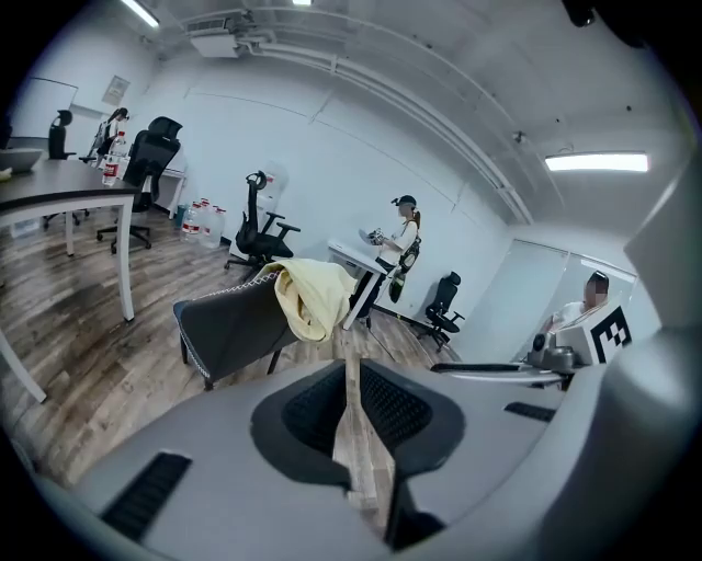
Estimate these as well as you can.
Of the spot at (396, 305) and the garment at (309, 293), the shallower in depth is the garment at (309, 293).
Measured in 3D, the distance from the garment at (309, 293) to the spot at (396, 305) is 2.55 metres.
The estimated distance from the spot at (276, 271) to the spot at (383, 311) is 2.51 metres.
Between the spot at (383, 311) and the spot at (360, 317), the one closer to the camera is the spot at (360, 317).
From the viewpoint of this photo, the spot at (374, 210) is 2.13 metres away.
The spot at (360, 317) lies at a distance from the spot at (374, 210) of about 1.41 metres.
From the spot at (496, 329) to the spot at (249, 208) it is 3.60 metres.
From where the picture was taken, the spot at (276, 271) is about 0.26 metres away.
